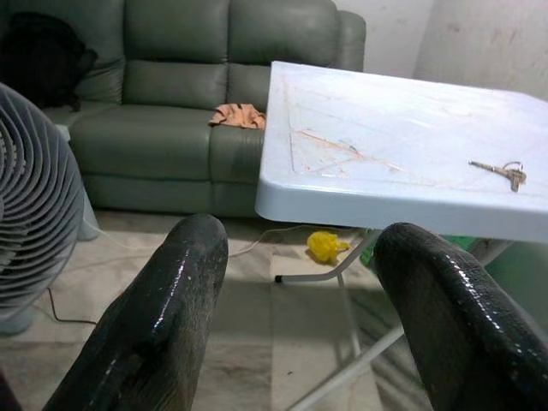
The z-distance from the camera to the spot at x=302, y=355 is 100.8cm.
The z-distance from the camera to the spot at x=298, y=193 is 36.2cm.
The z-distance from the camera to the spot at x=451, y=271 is 7.1cm.
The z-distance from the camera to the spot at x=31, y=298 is 38.5cm.
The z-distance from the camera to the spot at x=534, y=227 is 37.3cm.
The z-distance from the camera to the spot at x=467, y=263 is 7.3cm.
